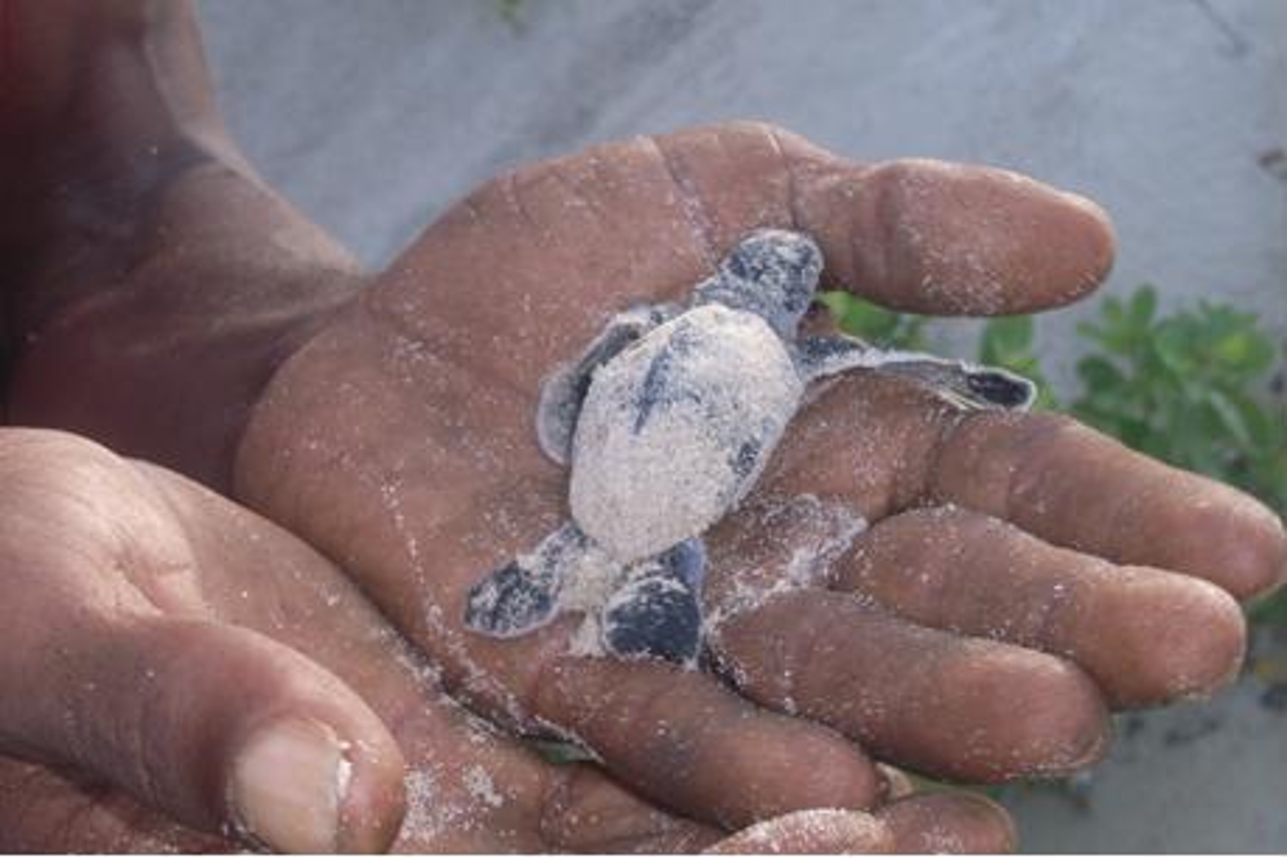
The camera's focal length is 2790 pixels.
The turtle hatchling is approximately 3.3 cm in width.
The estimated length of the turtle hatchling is 7.8 cm.
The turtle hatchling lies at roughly 43.4 cm from the camera.
